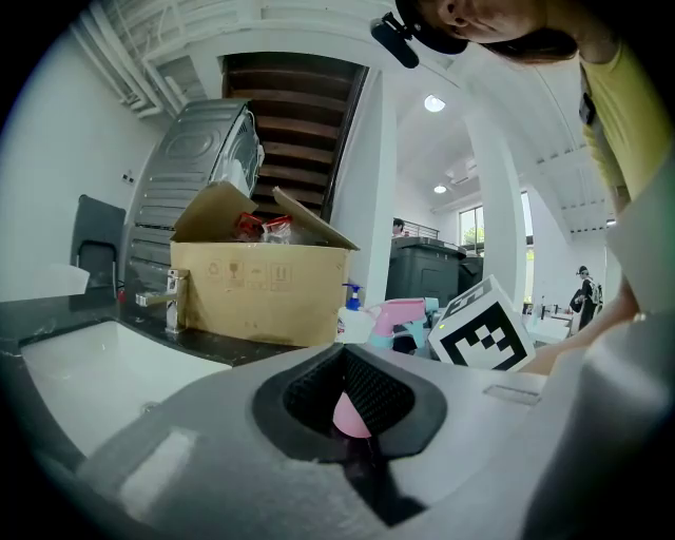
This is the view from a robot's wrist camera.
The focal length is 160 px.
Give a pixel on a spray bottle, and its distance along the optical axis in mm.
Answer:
(406, 315), 174 mm
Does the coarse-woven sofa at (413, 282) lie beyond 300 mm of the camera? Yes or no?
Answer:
coarse-woven sofa not visible
